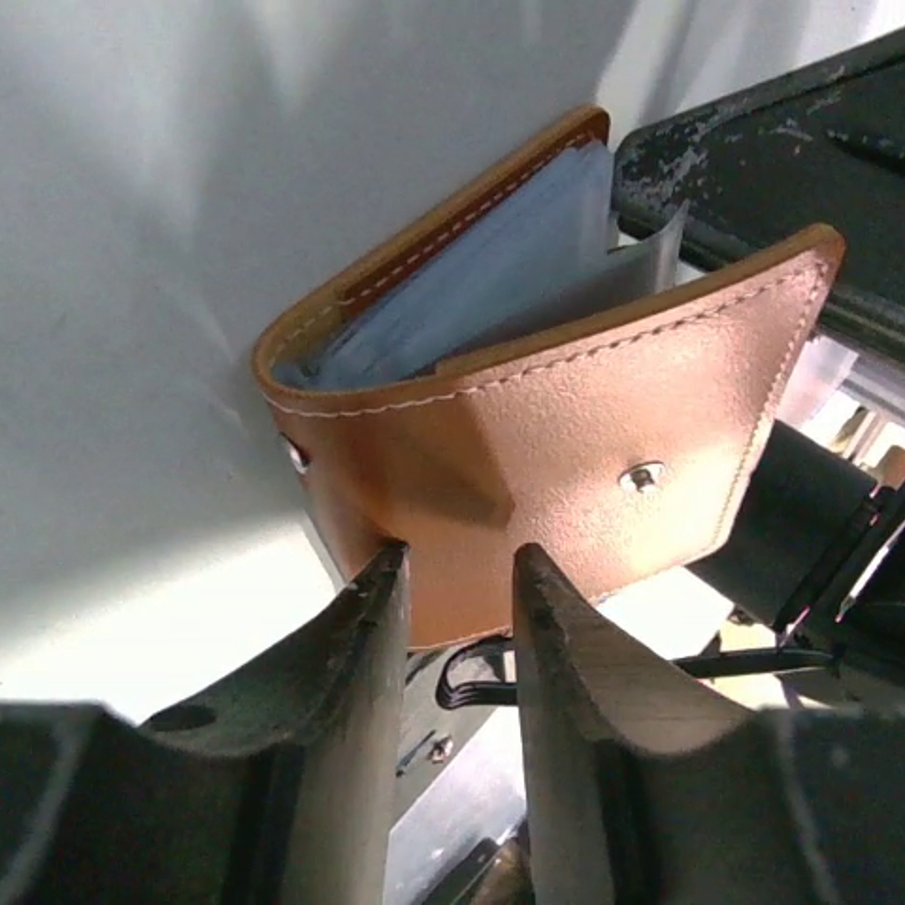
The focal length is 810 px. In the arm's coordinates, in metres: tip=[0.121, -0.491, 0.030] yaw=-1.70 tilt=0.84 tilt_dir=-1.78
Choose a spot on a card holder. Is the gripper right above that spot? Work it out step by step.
Card holder: pixel (575, 438)
Spot straight below the gripper: (379, 499)
Error right in the image ≈ 0.014 m
Error up in the image ≈ 0.034 m
Image right, in the arm's axes = (cos(yaw), sin(yaw)) = (cos(-1.70), sin(-1.70)) = (-0.129, -0.992)
Image up, in the arm's axes = (-sin(yaw), cos(yaw)) = (0.992, -0.129)
Move = error right × image right + error up × image up = 0.014 × (-0.129, -0.992) + 0.034 × (0.992, -0.129) = (0.032, -0.018) m
Target = tip + move = (0.121, -0.491) + (0.032, -0.018) = (0.153, -0.509) m
Distance to move = √(0.032² + (-0.018)²) = 0.037 m
Lined up (within 0.02 m)? 0.037 ≥ 0.02, so no
